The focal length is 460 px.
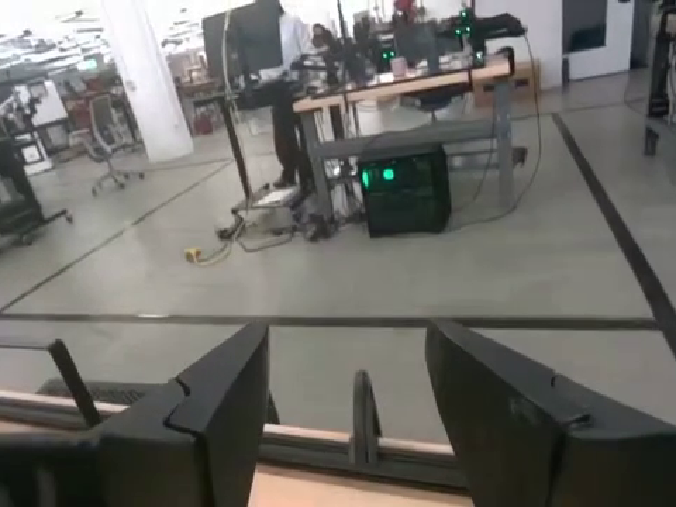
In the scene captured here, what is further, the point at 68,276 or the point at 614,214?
the point at 68,276

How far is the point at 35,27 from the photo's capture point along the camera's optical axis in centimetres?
417.4

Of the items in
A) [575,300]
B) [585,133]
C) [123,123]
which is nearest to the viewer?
[575,300]

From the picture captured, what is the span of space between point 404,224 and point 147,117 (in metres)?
3.464

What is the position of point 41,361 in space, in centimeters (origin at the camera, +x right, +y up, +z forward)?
(-141.5, -51.5, 206.4)

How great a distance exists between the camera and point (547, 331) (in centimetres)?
176.2

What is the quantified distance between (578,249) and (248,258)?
5.763 feet

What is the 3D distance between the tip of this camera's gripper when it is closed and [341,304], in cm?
204.0

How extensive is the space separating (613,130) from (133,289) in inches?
145.55

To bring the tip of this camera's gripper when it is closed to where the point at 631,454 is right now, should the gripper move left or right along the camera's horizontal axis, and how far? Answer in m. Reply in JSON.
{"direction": "right", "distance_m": 0.028}

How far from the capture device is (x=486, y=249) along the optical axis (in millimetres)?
2390

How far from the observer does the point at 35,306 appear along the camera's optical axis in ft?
8.641

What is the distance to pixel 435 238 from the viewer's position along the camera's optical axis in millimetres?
2596

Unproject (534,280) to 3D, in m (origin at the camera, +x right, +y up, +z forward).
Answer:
(0.858, -0.121, 2.073)

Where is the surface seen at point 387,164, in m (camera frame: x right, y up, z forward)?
(0.270, 0.494, 2.560)

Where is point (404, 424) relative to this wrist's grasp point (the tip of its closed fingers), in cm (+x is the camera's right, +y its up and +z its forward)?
(20.6, -52.1, 134.8)

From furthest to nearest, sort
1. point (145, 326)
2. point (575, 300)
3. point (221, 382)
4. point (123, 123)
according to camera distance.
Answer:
point (123, 123)
point (145, 326)
point (575, 300)
point (221, 382)

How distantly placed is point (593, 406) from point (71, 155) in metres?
5.462

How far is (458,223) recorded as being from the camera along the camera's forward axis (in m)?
2.715

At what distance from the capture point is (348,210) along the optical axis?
302.6 cm

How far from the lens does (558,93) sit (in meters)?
5.112

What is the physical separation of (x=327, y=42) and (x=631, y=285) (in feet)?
7.365

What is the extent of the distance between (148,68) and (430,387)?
455.6 centimetres

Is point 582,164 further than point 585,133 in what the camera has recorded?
No

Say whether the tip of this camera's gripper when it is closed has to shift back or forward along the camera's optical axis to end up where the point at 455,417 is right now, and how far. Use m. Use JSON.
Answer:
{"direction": "back", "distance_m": 0.018}

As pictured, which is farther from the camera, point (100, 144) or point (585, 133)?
point (100, 144)

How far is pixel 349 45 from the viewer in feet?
9.589
